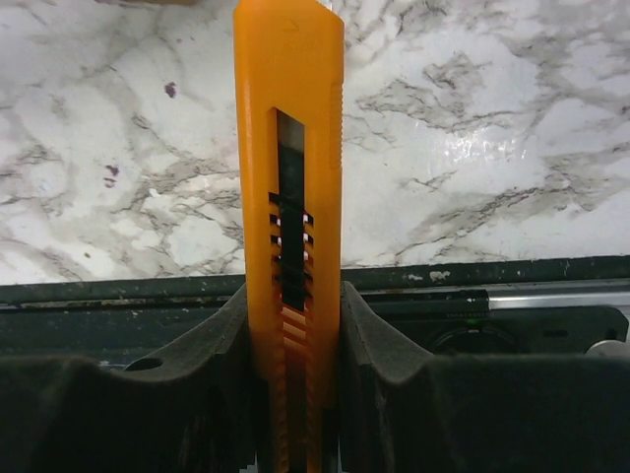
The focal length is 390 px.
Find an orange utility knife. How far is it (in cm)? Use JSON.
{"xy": [287, 39], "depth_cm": 7.5}
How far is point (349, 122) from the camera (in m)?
0.239
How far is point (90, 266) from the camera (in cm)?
32.7
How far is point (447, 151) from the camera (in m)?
0.237
